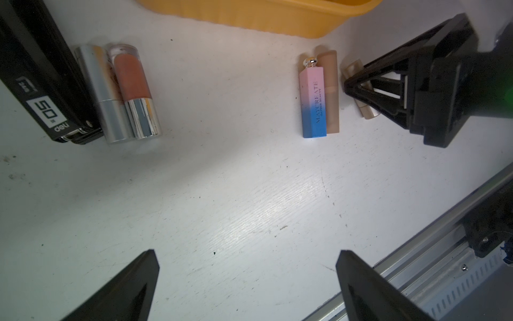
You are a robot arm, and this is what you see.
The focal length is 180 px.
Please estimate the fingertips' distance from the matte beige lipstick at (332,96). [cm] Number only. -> 17.5
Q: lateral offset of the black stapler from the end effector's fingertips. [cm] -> left: 14.5
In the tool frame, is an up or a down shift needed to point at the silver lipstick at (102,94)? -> up
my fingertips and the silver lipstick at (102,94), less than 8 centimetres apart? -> no
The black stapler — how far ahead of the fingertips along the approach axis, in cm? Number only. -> 7.0
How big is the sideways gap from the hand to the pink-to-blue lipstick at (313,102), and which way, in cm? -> right: 6.4
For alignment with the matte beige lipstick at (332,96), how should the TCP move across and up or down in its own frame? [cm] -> right: 8.7, up: 5.5
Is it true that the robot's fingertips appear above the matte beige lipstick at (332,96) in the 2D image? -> no
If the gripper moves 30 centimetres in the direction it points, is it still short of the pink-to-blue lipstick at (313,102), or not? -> no
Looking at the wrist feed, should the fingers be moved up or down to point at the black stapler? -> up
